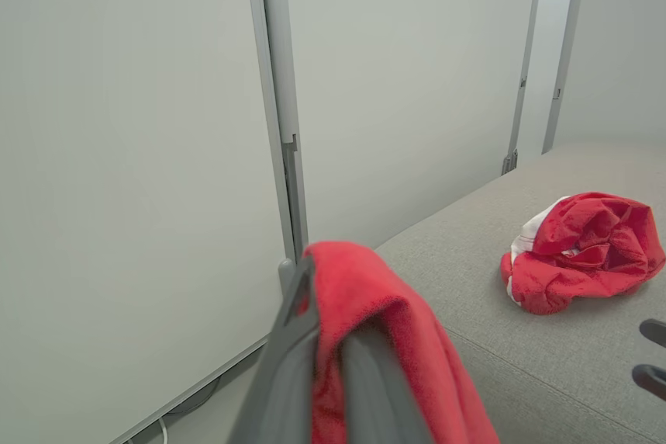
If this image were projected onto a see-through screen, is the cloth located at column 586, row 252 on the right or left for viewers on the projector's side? right
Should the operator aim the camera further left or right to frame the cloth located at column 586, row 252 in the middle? right
